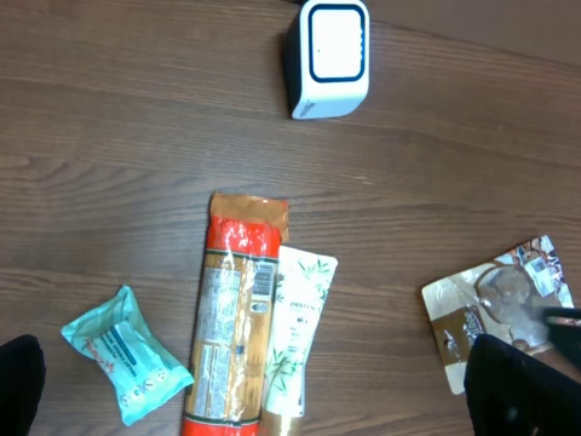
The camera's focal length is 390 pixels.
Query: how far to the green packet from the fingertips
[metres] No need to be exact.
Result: 0.35 metres.
